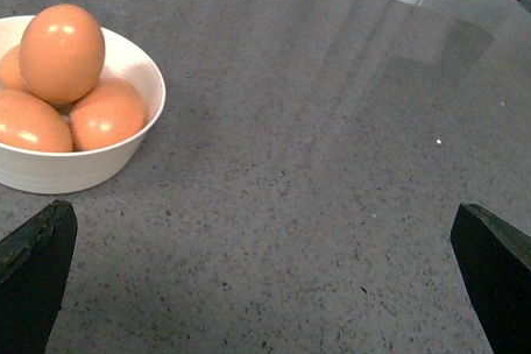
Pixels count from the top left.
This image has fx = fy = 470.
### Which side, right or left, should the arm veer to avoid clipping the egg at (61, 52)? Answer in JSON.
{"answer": "right"}

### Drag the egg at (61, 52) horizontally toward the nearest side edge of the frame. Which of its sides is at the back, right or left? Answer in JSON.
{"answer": "right"}

